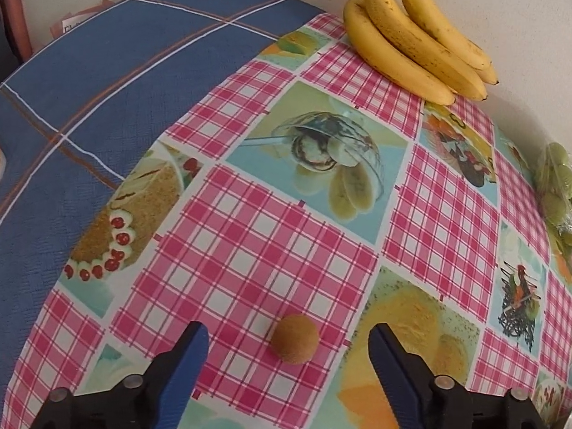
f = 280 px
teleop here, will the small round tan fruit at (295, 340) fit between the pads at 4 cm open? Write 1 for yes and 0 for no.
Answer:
1
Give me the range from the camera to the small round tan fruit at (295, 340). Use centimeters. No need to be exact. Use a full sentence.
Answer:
Along the camera's viewing axis, the small round tan fruit at (295, 340) is 13 cm out.
